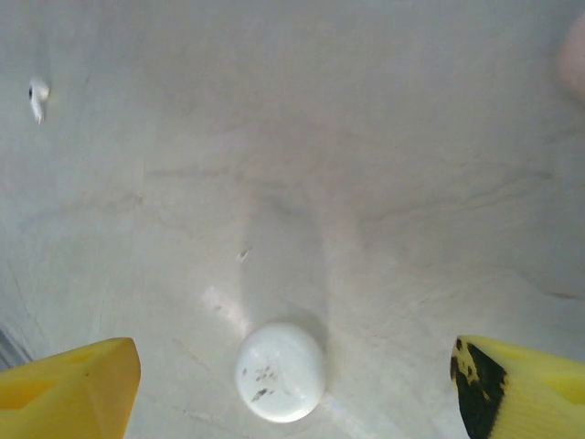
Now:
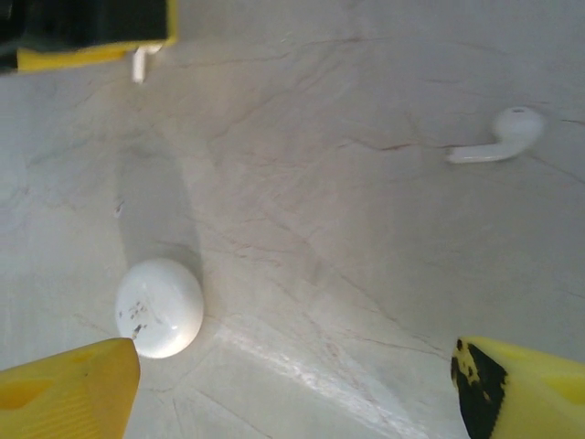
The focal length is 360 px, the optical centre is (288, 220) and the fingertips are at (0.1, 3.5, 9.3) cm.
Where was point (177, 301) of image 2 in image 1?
[308, 377]
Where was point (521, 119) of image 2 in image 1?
out of view
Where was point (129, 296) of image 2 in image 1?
[258, 357]
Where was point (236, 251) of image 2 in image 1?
[368, 338]
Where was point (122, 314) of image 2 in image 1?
[247, 372]
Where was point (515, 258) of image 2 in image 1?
out of view
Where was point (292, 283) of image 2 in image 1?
[420, 387]
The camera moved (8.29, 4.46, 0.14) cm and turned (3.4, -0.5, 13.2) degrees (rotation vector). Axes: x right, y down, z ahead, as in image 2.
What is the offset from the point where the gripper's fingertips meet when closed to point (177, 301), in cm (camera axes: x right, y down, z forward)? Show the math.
In image 1: (308, 377)
Lens distortion: small
Corrected for the turn = (308, 377) rotated by (-3.4, 0.5, -13.2) degrees = (351, 394)
Shift in x = 351 − 177 = 174 px
Pixels from centre = 351 − 288 = 63 px
Depth = (focal length × move right − pixels from centre × move ahead) / shift = (360 × 8.29 − 63 × 0.14) / 174 = (2984.4 − 8.82) / 174 = 2975.58 / 174 = 17.1 cm
Right of the camera = (x − centre x) × depth / focal length = (177 − 288) × 17.1 / 360 = -5.3 cm
Down from the camera = (y − centre y) × depth / focal length = (301 − 220) × 17.1 / 360 = 3.8 cm
Offset = (right, down, depth) − fingertips = (-5.3, 3.8, 17.1) − (0.1, 3.5, 9.3) = (-5.4, 0.3, 7.8) cm
Is that point where the fingertips would close? no
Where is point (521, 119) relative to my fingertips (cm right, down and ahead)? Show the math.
In image 1: out of view, so can't triangulate
Depth by eye ≈ 13.3 cm
Right of the camera = (x − centre x) × depth / focal length = (521 − 288) × 13.3 / 360 = 8.6 cm
Down from the camera = (y − centre y) × depth / focal length = (119 − 220) × 13.3 / 360 = -3.7 cm
Offset = (right, down, depth) − fingertips = (8.6, -3.7, 13.3) − (0.1, 3.5, 9.3) = (8.5, -7.2, 4.0) cm
Is that point where the fingertips would close? no
